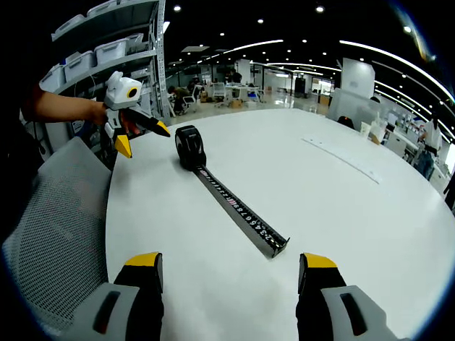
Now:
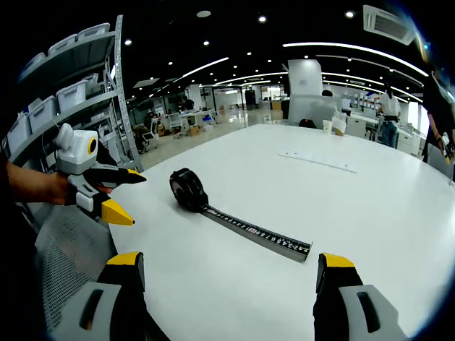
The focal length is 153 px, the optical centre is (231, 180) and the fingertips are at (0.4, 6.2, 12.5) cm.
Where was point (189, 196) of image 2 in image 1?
[187, 153]
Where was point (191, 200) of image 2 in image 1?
[188, 157]
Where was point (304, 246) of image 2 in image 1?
[277, 239]
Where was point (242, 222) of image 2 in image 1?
[226, 191]
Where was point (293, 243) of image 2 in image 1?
[267, 231]
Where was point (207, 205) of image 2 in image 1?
[203, 166]
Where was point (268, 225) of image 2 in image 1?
[251, 202]
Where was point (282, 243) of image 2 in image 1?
[255, 227]
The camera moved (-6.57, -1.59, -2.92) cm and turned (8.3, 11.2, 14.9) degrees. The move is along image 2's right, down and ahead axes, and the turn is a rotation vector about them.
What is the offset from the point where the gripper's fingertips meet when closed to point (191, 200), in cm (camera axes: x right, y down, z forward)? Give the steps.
Match in image 1: (188, 157)
Lens distortion: small
Without the rotation = (188, 157) rotated by (-8.3, -11.2, -14.9) degrees = (152, 195)
Parallax in x = 152 - 191 = -39 px
Pixels from centre = 152 - 231 = -79 px
Depth = (focal length × move right - pixels from centre × move ahead) / parallax = (153 × (-6.57) - (-79) × (-2.92)) / (-39) = (-1005.21 - 230.68) / (-39) = -1235.89 / (-39) = 31.7 cm
Right of the camera ≈ -8.6 cm
Down from the camera ≈ 4.4 cm
From the fingertips = (right, down, depth) - fingertips = (-8.6, 4.4, 31.7) - (0.4, 6.2, 12.5) = (-9.0, -1.8, 19.2) cm
If I closed now, would that point be between the fingertips? no
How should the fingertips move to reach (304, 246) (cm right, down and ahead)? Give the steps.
Match in image 1: (277, 239)
Lens distortion: too large to triangulate
Depth by eye ≈ 19.6 cm
Right of the camera ≈ 10.8 cm
Down from the camera ≈ 10.0 cm
From the fingertips = (right, down, depth) - fingertips = (10.8, 10.0, 19.6) - (0.4, 6.2, 12.5) = (10.4, 3.8, 7.1) cm
If I closed now, would that point be between the fingertips? no
